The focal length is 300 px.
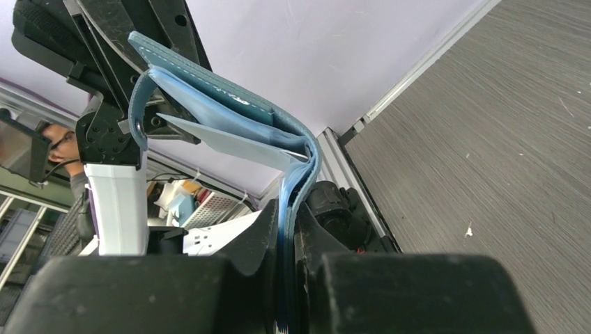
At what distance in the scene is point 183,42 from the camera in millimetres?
179

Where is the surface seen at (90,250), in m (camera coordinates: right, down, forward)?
(-0.365, 0.145, 0.541)

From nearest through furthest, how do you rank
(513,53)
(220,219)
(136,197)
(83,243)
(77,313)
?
(77,313), (136,197), (513,53), (83,243), (220,219)

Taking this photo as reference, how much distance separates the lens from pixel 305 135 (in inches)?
4.56

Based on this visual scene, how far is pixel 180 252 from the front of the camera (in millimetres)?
460

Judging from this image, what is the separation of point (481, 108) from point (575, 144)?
0.451 feet

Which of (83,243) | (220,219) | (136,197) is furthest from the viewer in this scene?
(220,219)

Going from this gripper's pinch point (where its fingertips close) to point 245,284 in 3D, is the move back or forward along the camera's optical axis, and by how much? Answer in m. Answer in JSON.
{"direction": "back", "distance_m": 0.105}

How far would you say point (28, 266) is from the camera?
10.190 ft

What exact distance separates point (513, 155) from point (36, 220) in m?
4.370

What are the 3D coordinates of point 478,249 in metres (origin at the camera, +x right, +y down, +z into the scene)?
(0.249, 0.105, 0.399)

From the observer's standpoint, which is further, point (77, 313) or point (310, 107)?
point (310, 107)

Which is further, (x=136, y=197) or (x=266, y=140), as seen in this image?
(x=136, y=197)

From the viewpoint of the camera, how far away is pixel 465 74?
52.8 cm

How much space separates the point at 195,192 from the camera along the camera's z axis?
100.5cm

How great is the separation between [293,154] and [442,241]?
0.406 metres

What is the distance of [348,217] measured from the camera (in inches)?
18.01

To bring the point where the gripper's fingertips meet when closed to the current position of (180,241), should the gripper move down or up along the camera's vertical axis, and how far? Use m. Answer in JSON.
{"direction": "down", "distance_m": 0.093}

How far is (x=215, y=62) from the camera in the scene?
23.86 inches

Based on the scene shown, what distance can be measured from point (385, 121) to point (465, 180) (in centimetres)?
22.0

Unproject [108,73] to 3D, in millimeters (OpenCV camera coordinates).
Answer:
(-133, -71, 216)

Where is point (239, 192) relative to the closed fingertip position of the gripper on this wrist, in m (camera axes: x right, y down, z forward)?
(-0.139, 0.040, 0.666)

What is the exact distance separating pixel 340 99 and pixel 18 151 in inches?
25.34

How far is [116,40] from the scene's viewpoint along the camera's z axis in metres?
0.170

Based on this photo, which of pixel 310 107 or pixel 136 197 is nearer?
pixel 136 197

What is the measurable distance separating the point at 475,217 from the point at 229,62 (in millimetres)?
515

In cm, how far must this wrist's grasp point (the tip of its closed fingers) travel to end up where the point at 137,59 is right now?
11.8
